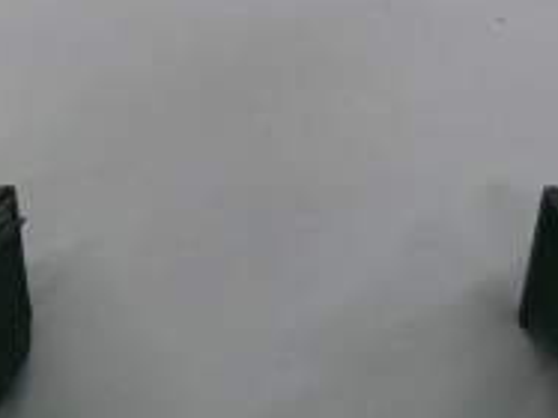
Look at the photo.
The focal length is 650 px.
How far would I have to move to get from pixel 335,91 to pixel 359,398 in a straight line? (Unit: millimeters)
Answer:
58 millimeters
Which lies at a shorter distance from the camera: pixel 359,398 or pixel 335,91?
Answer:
pixel 359,398
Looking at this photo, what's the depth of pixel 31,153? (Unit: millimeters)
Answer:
116 millimeters
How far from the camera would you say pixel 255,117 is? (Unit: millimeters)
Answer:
123 millimeters
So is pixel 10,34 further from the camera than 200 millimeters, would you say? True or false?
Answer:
false
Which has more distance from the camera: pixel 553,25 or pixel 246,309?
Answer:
pixel 553,25
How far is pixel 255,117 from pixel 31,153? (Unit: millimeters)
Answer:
42 millimeters
